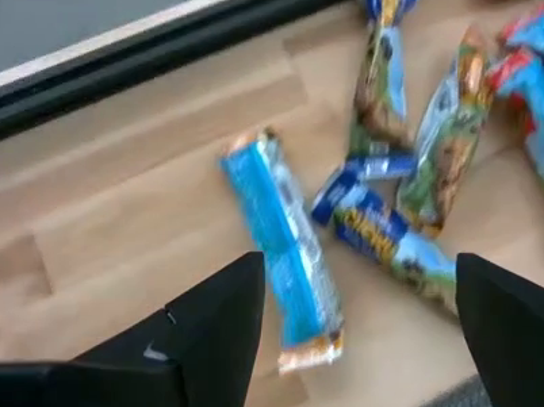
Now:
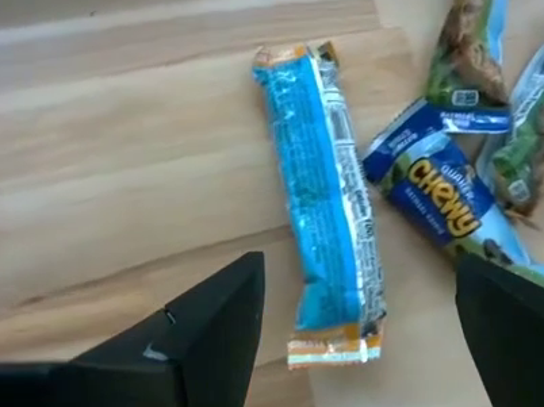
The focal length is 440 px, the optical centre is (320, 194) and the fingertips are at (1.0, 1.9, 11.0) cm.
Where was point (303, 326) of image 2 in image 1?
[286, 346]
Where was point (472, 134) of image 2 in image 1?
[389, 176]
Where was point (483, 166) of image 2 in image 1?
[400, 201]
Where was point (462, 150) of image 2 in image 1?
[379, 194]
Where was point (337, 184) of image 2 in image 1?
[292, 239]
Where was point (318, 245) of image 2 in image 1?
[286, 287]
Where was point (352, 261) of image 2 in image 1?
[311, 294]
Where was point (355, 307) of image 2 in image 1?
[320, 324]
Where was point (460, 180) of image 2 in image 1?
[380, 218]
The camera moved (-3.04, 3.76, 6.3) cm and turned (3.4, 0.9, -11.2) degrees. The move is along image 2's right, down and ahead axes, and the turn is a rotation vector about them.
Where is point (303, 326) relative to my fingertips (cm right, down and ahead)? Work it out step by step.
Match in image 1: (286, 346)
Lens distortion: small
Corrected for the turn = (286, 346) rotated by (-3.4, -0.9, 11.2) degrees = (246, 366)
Parallax in x = 246 - 303 = -57 px
Pixels from centre = 246 - 320 = -74 px
Depth = (focal length · move right - pixels from centre · move ahead) / parallax = (440 · (-3.04) - (-74) · 6.3) / (-57) = (-1337.6 - (-466.2)) / (-57) = -871.4 / (-57) = 15.3 cm
Right of the camera = (x - centre x) · depth / focal length = (303 - 320) · 15.3 / 440 = -0.6 cm
Down from the camera = (y - centre y) · depth / focal length = (326 - 194) · 15.3 / 440 = 4.6 cm
Offset = (right, down, depth) - fingertips = (-0.6, 4.6, 15.3) - (1.0, 1.9, 11.0) = (-1.6, 2.7, 4.3) cm
Would the fingertips close on that exact spot? no
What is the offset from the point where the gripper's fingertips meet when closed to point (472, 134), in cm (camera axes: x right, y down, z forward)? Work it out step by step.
Match in image 1: (389, 176)
Lens distortion: small
Corrected for the turn = (389, 176) rotated by (-3.4, -0.9, 11.2) degrees = (382, 215)
Parallax in x = 382 - 472 = -90 px
Pixels from centre = 382 - 320 = 62 px
Depth = (focal length · move right - pixels from centre · move ahead) / parallax = (440 · (-3.04) - 62 · 6.3) / (-90) = (-1337.6 - 390.6) / (-90) = -1728.2 / (-90) = 19.2 cm
Right of the camera = (x - centre x) · depth / focal length = (472 - 320) · 19.2 / 440 = 6.6 cm
Down from the camera = (y - centre y) · depth / focal length = (134 - 194) · 19.2 / 440 = -2.6 cm
Offset = (right, down, depth) - fingertips = (6.6, -2.6, 19.2) - (1.0, 1.9, 11.0) = (5.6, -4.5, 8.2) cm
Would the fingertips close on that exact spot? no
